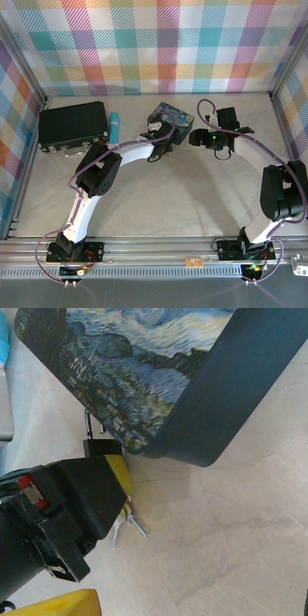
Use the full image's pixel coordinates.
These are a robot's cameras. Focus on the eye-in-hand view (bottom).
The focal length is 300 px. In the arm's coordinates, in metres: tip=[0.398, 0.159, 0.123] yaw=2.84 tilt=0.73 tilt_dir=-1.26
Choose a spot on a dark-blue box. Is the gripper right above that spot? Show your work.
Dark-blue box: at (165, 361)
Going straight down, the gripper lands at: (284, 565)
Gap right in the image ≈ -0.035 m
Gap up in the image ≈ 0.104 m
Image right, in the arm's axes = (cos(yaw), sin(yaw)) = (cos(2.84), sin(2.84)) = (-0.955, 0.297)
Image up, in the arm's axes = (-sin(yaw), cos(yaw)) = (-0.297, -0.955)
Move = gap right × image right + gap up × image up = -0.035 × (-0.955, 0.297) + 0.104 × (-0.297, -0.955) = (0.003, -0.110) m
Goal = tip + move = (0.398, 0.159) + (0.003, -0.110) = (0.401, 0.049) m
Length of the move = √(0.003² + (-0.110)²) = 0.110 m
Lined up (within 0.02 m)? 0.110 ≥ 0.02, so no
